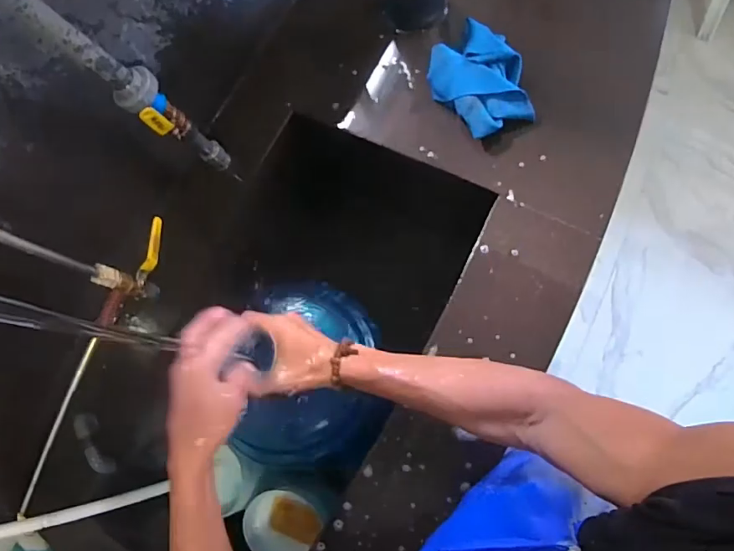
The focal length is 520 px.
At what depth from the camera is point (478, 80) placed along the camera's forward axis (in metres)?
0.614

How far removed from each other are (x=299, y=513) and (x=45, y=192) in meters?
0.689

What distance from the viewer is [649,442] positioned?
27.1cm

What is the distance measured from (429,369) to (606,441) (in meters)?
0.211

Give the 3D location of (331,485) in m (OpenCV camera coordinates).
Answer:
(-0.055, 0.346, 0.796)

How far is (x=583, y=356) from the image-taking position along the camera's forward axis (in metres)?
1.364

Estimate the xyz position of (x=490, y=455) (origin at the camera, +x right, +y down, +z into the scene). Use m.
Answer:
(0.144, 0.213, 0.566)

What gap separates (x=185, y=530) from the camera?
41.6 centimetres

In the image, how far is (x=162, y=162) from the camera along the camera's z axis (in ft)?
2.308

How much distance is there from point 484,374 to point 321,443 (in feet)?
0.950

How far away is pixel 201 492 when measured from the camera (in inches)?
17.16

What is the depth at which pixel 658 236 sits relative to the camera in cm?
135.8

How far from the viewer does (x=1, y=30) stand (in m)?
0.371

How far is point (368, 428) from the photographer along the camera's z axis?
0.623 m

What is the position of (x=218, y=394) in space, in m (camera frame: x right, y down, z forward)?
(-0.138, 0.113, 0.462)
